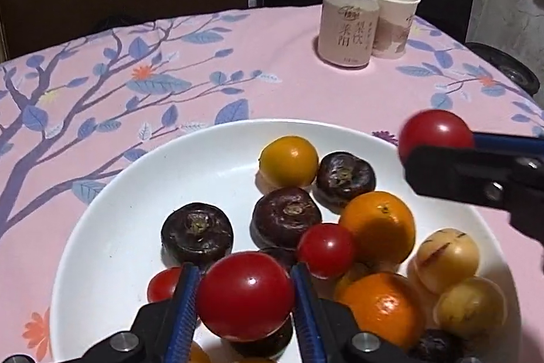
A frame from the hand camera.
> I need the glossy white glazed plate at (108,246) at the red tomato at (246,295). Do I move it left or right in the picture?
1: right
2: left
1
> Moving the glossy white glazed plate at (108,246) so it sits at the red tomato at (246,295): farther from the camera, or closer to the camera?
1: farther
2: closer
2
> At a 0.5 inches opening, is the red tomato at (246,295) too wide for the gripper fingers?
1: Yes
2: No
1
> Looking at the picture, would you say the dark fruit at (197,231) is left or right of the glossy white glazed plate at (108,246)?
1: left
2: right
2
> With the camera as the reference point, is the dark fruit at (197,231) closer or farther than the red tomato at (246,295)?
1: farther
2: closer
1
